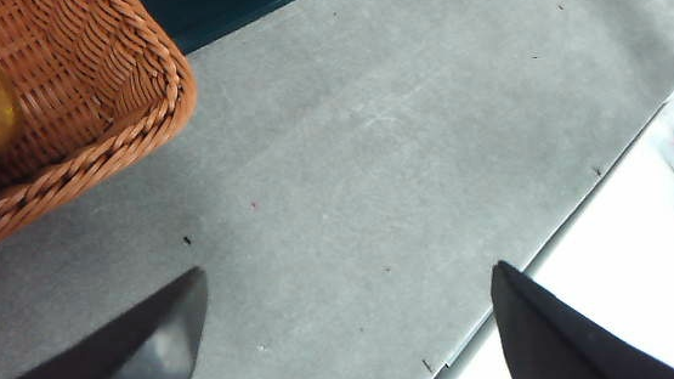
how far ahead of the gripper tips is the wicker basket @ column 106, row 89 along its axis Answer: Something like 7.5 in.
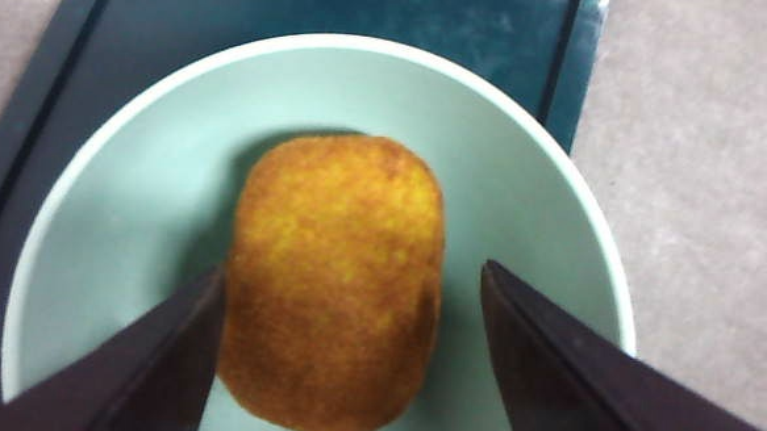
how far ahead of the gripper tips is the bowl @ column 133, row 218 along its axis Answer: Something like 1.0 in.
